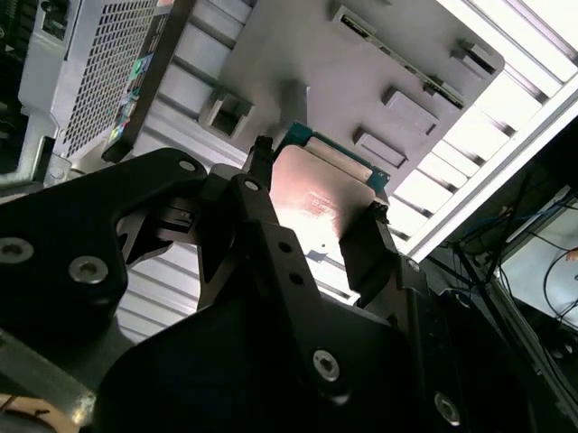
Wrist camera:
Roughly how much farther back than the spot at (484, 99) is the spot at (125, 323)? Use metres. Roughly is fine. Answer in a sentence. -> That's about 0.19 m.
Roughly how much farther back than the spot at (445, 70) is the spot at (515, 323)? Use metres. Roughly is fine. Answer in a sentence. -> That's about 0.82 m.
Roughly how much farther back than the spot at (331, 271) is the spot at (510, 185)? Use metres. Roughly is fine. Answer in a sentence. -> That's about 0.86 m.
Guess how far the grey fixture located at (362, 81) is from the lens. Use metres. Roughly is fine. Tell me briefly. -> 0.33 m from the camera.
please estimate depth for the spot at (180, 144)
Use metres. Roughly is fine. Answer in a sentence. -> That's 0.38 m.
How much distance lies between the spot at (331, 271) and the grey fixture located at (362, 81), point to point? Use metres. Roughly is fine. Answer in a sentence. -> That's roughly 0.24 m.
